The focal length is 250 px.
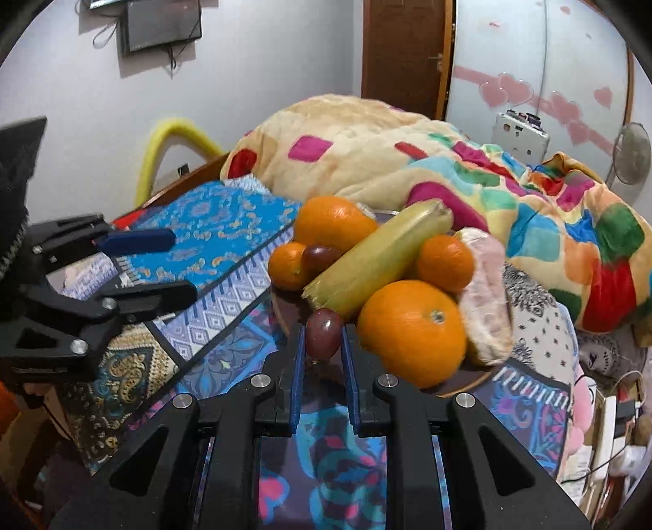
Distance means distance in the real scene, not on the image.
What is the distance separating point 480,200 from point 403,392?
0.453 metres

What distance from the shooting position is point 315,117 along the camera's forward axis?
59.8cm

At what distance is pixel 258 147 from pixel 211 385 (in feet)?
2.048

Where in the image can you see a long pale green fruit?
(378, 259)

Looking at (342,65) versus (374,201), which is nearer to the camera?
(374,201)

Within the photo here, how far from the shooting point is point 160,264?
224mm

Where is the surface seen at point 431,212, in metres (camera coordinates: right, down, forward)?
(0.069, -0.035, 0.154)

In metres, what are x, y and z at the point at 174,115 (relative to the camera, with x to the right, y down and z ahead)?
(-0.738, -0.743, 0.929)

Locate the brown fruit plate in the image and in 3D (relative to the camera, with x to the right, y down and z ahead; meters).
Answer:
(285, 317), at (-0.026, 0.033, 0.159)

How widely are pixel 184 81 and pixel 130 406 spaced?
4.526ft

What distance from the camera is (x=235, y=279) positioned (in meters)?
0.212

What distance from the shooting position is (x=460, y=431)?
0.170ft

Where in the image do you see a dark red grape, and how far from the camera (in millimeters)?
[323,334], 115 millimeters

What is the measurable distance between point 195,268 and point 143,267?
0.234 ft

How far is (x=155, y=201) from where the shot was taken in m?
0.518

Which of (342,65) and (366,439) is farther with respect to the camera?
(342,65)

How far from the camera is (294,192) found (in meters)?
0.496

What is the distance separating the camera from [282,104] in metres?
1.550

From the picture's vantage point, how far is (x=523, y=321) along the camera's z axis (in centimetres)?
16.6

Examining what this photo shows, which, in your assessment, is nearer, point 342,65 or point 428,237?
point 428,237
